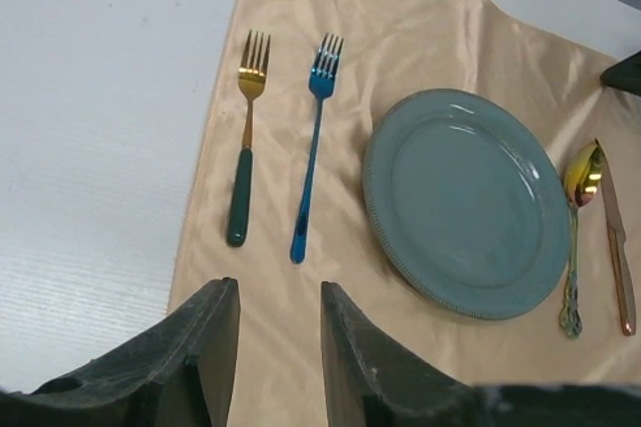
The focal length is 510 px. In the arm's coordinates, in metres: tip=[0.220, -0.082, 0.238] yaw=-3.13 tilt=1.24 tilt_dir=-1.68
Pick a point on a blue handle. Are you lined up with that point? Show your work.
Blue handle: at (302, 224)
Spot straight below the gripper: (182, 355)
Offset right in the image ≈ 0.086 m
Offset up in the image ≈ 0.105 m
Image right, in the arm's axes = (cos(yaw), sin(yaw)) = (cos(-3.13), sin(-3.13)) = (-1.000, -0.012)
Image up, in the arm's axes = (-sin(yaw), cos(yaw)) = (0.012, -1.000)
Move = offset right × image right + offset up × image up = 0.086 × (-1.000, -0.012) + 0.105 × (0.012, -1.000) = (-0.085, -0.106) m
Goal = tip + move = (0.220, -0.082) + (-0.085, -0.106) = (0.135, -0.188) m
Length of the move = √((-0.085)² + (-0.106)²) = 0.136 m
Lined up (within 0.02 m)? 0.136 ≥ 0.02, so no
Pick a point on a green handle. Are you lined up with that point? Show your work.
Green handle: at (239, 214)
Spot straight below the gripper: (182, 355)
Offset right in the image ≈ 0.033 m
Offset up in the image ≈ 0.106 m
Image right, in the arm's axes = (cos(yaw), sin(yaw)) = (cos(-3.13), sin(-3.13)) = (-1.000, -0.012)
Image up, in the arm's axes = (-sin(yaw), cos(yaw)) = (0.012, -1.000)
Move = offset right × image right + offset up × image up = 0.033 × (-1.000, -0.012) + 0.106 × (0.012, -1.000) = (-0.032, -0.106) m
Goal = tip + move = (0.220, -0.082) + (-0.032, -0.106) = (0.188, -0.188) m
Length of the move = √((-0.032)² + (-0.106)²) = 0.111 m
Lined up (within 0.02 m)? 0.111 ≥ 0.02, so no
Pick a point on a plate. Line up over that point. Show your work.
Plate: at (467, 202)
Spot straight below the gripper: (182, 355)
Offset right in the image ≈ 0.245 m
Offset up in the image ≈ 0.146 m
Image right, in the arm's axes = (cos(yaw), sin(yaw)) = (cos(-3.13), sin(-3.13)) = (-1.000, -0.012)
Image up, in the arm's axes = (-sin(yaw), cos(yaw)) = (0.012, -1.000)
Move = offset right × image right + offset up × image up = 0.245 × (-1.000, -0.012) + 0.146 × (0.012, -1.000) = (-0.243, -0.149) m
Goal = tip + move = (0.220, -0.082) + (-0.243, -0.149) = (-0.023, -0.231) m
Length of the move = √((-0.243)² + (-0.149)²) = 0.285 m
Lined up before the move (within 0.02 m)? 0.285 ≥ 0.02, so no
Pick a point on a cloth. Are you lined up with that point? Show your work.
Cloth: at (414, 35)
Spot straight below the gripper: (182, 355)
Offset right in the image ≈ 0.208 m
Offset up in the image ≈ 0.326 m
Image right, in the arm's axes = (cos(yaw), sin(yaw)) = (cos(-3.13), sin(-3.13)) = (-1.000, -0.012)
Image up, in the arm's axes = (-sin(yaw), cos(yaw)) = (0.012, -1.000)
Move = offset right × image right + offset up × image up = 0.208 × (-1.000, -0.012) + 0.326 × (0.012, -1.000) = (-0.204, -0.328) m
Goal = tip + move = (0.220, -0.082) + (-0.204, -0.328) = (0.016, -0.410) m
Length of the move = √((-0.204)² + (-0.328)²) = 0.386 m
Lined up (within 0.02 m)? 0.386 ≥ 0.02, so no
